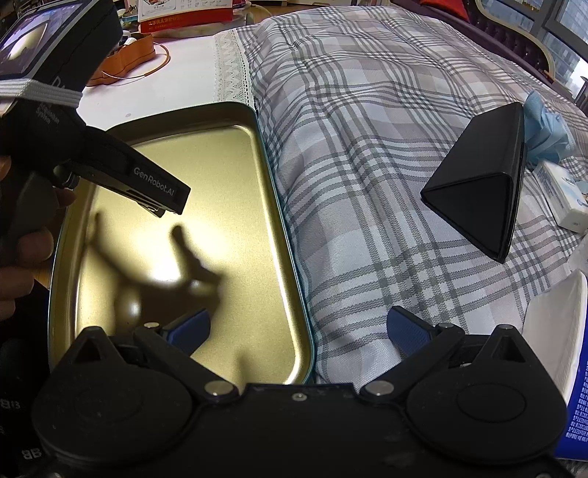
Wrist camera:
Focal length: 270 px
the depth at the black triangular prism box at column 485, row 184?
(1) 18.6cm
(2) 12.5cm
(2) 12.5cm
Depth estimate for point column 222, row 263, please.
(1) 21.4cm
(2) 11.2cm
(1) 21.4cm
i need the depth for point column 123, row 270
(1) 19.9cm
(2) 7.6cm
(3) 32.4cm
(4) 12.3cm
(1) 19.9cm
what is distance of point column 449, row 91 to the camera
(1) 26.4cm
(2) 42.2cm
(1) 26.4cm
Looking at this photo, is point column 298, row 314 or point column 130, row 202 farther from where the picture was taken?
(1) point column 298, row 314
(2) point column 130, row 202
(2) point column 130, row 202
